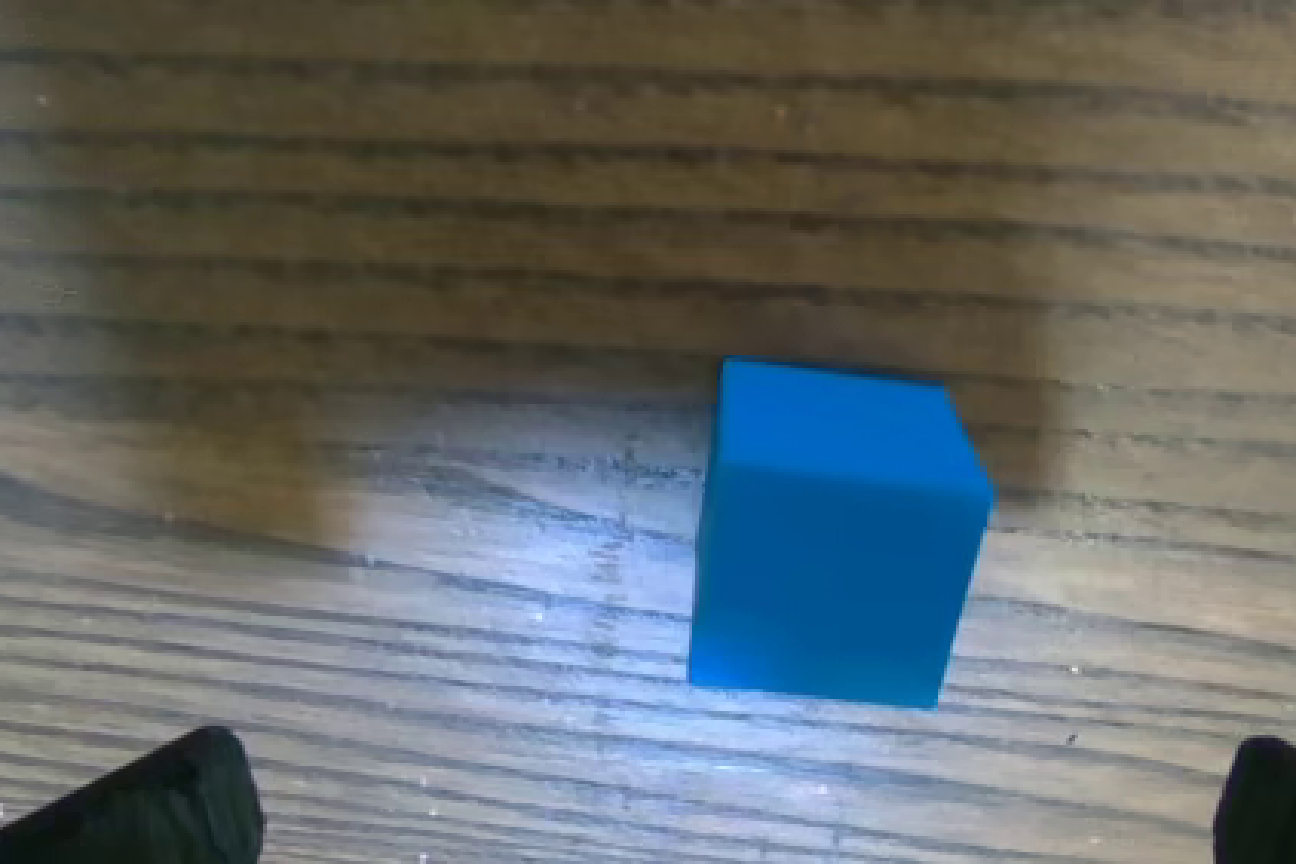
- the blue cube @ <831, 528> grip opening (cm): 2.7
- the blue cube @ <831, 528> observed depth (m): 0.095
